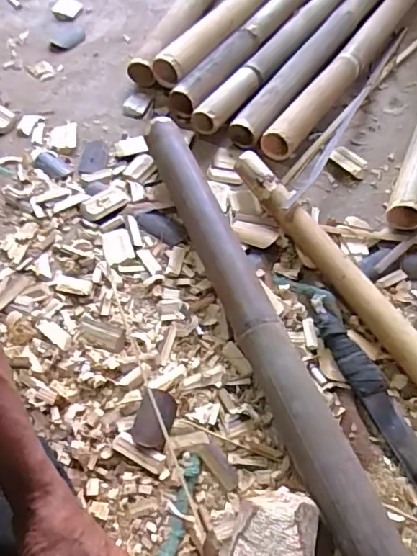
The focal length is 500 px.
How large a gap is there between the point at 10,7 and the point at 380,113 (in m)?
0.726

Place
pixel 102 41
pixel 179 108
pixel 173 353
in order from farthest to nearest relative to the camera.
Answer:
1. pixel 102 41
2. pixel 179 108
3. pixel 173 353

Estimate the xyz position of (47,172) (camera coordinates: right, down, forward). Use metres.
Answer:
(-0.237, -0.155, 0.735)

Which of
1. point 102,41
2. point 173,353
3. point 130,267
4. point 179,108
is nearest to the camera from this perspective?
point 173,353

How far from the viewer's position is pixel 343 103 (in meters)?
0.841

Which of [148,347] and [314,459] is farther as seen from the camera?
[148,347]

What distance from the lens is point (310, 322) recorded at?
24.30 inches

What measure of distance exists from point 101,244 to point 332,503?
0.411 m

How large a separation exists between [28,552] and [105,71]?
748mm

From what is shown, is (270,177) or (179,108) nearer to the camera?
(270,177)

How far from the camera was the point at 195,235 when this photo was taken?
0.656m

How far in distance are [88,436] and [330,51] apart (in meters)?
0.729

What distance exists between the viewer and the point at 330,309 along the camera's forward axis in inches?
23.77

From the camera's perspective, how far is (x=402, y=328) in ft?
1.847

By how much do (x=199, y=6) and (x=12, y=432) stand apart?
2.694 ft

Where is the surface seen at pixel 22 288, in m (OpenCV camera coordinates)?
(-0.232, 0.013, 0.627)

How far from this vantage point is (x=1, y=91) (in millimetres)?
828

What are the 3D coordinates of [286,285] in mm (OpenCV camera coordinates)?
(99, 9, 639)

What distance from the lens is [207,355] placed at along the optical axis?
0.587m

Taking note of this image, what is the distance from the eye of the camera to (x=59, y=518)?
0.388 metres

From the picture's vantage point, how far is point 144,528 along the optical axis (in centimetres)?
49.5

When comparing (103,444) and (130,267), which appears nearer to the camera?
(103,444)

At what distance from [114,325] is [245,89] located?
0.442 m
